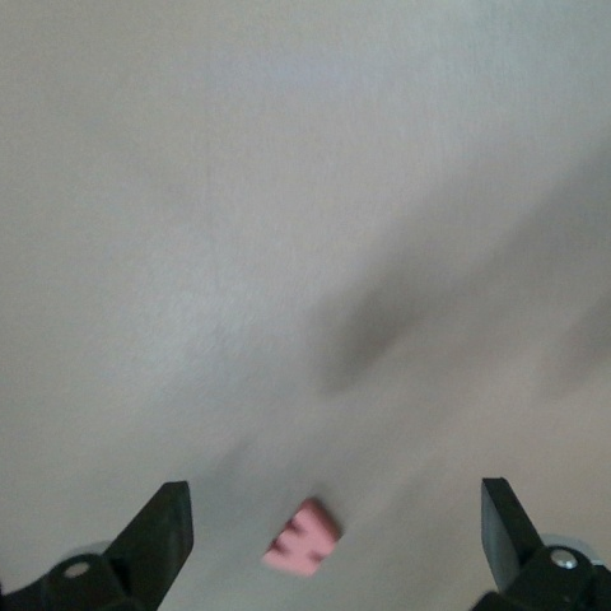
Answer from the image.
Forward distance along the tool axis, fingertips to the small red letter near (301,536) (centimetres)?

5

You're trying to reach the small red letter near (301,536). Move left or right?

left

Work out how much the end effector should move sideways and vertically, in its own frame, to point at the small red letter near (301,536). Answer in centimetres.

2 to the left / 5 down

